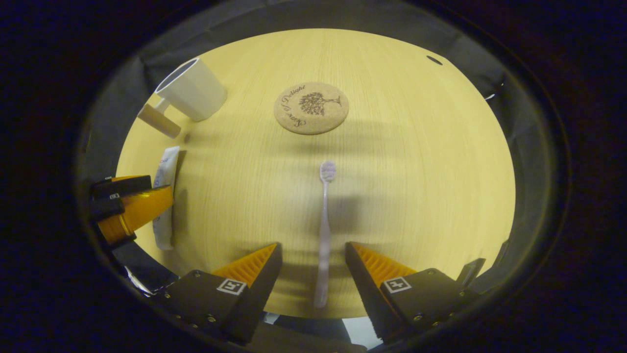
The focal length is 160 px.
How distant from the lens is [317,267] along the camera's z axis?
13.9 cm

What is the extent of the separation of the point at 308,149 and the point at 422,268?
0.214 meters

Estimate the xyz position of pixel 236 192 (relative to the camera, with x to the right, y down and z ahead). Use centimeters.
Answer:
(-8.4, 1.4, 15.4)

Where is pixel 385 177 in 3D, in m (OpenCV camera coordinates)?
(0.074, -0.004, 0.151)

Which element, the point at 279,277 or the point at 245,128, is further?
the point at 245,128

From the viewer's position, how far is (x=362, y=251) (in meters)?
0.121

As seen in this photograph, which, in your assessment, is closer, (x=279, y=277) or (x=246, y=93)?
(x=279, y=277)

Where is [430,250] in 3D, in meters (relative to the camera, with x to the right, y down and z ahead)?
(0.141, 0.096, 0.134)

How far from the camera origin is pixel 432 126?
160 millimetres

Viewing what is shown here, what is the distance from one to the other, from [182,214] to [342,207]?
205 mm

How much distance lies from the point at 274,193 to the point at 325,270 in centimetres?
10.3

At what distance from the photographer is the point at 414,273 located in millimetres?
70

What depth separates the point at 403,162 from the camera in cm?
15.3

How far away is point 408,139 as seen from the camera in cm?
15.8

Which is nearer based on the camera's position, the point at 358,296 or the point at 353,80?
the point at 358,296

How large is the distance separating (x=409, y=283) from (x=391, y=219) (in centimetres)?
9.0

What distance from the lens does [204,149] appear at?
16.5 cm

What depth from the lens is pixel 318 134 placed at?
6.43 inches

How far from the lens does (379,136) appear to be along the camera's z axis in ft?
0.526

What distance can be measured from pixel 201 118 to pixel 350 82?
22.5cm

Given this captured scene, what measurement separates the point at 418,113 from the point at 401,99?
3.4 cm
